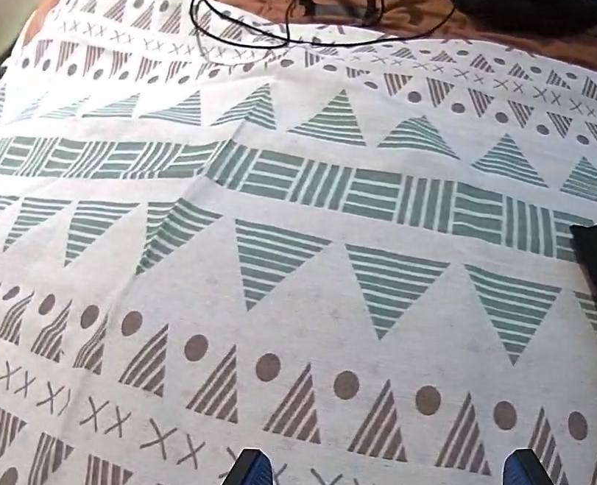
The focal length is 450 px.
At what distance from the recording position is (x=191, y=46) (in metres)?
0.530

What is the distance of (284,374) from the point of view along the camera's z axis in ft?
0.788

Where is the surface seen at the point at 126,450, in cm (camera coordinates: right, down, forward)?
(-9.4, 10.2, 20.7)

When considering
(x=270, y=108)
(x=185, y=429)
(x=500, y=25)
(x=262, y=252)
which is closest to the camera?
(x=185, y=429)

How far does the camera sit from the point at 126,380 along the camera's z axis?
237mm

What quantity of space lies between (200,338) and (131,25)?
18.86 inches

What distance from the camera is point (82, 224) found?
13.24 inches

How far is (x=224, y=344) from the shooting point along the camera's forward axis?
254 mm

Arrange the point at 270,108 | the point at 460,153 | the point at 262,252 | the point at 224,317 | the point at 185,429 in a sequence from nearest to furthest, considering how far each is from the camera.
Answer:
the point at 185,429 < the point at 224,317 < the point at 262,252 < the point at 460,153 < the point at 270,108

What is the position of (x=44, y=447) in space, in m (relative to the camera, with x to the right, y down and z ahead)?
(-0.151, 0.104, 0.210)

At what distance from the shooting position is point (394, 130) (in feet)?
1.256

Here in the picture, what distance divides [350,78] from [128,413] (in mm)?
367

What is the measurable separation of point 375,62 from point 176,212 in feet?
0.937

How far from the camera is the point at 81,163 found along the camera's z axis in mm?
397

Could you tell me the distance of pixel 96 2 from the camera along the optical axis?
527 millimetres

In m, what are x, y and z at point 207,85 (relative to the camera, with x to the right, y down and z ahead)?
(-0.102, -0.171, 0.466)

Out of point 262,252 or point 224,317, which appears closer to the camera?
point 224,317

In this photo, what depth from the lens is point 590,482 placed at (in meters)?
0.176

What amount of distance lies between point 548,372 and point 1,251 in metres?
0.424

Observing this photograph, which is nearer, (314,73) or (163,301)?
(163,301)

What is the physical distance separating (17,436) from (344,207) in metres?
0.268

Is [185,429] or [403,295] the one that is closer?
[185,429]

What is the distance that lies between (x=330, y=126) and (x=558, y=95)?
0.861 ft
